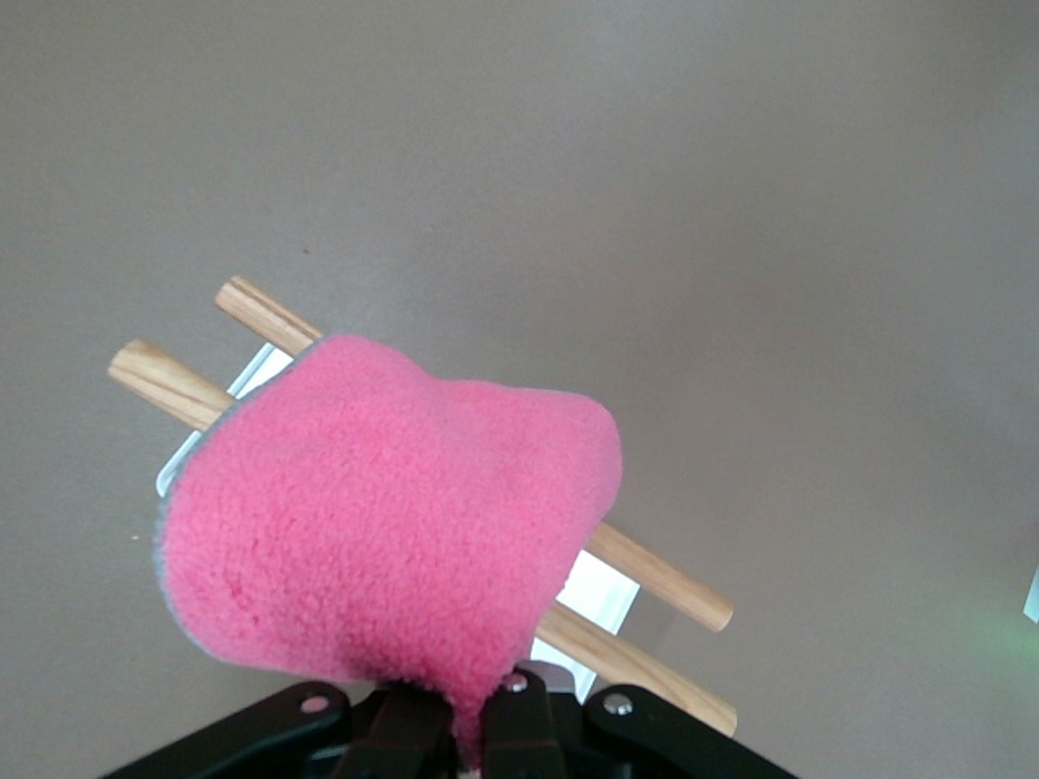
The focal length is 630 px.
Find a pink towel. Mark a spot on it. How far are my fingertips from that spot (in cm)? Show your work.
Where the fingertips would meet: pixel (485, 634), depth ≈ 16.4 cm
Pink towel: pixel (380, 520), depth ≈ 12.3 cm
Ahead = object depth − fingertip depth = 12.3 − 16.4 = -4.1 cm
Right of the fingertips ≈ -1.8 cm
Down from the fingertips ≈ -3.8 cm
Distance = √(ahead² + right² + down²) = √((-4.1)² + (-1.8)² + (-3.8)²) = 5.9 cm
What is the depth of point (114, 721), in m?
0.267
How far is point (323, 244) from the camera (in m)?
0.342
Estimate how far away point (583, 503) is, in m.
0.144
